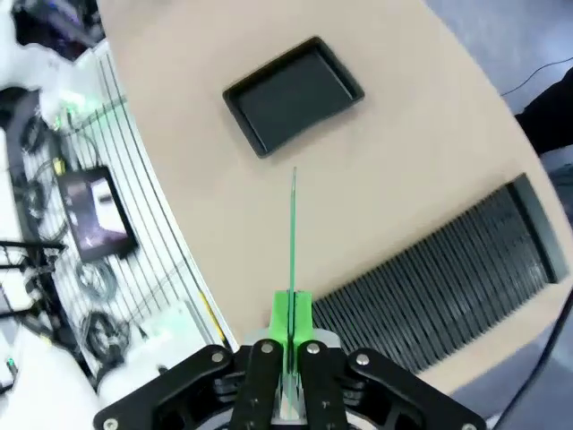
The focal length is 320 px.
Relative to the camera, the surface at column 483, row 375 sits at a depth of 117.7 cm.
Relative to the camera, the surface at column 474, row 181 sits at a depth of 44.3 cm.
Relative to the camera, the surface at column 228, row 217 sits at a depth of 51.9 cm.
Relative to the camera, the surface at column 296, row 184 sits at a depth of 50.1 cm.
Relative to the camera, the surface at column 520, row 209 sits at a depth of 39.7 cm.
Relative to the camera, the surface at column 238, row 264 sits at a depth of 51.3 cm.
